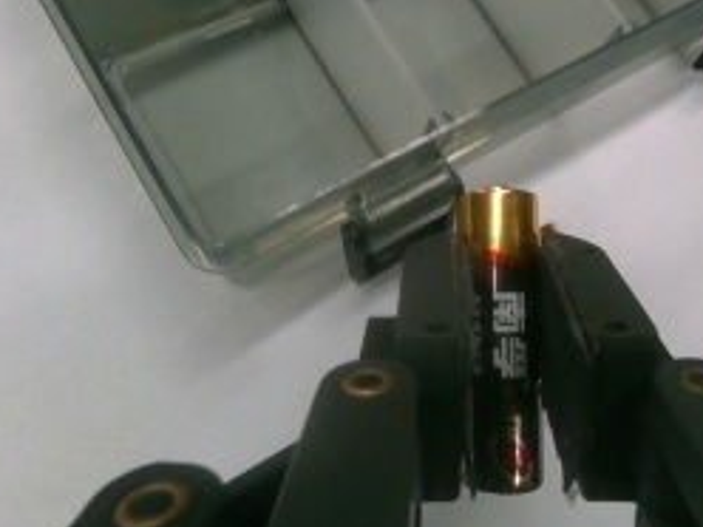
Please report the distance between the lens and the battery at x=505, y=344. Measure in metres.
0.091 m.
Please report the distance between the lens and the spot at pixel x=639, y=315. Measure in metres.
0.074 m.
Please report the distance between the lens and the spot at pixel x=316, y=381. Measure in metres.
0.144 m.
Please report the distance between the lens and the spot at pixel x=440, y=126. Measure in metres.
0.115 m.
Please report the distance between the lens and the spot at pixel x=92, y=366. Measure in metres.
0.142 m.
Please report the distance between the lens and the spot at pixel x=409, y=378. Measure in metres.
0.070 m.
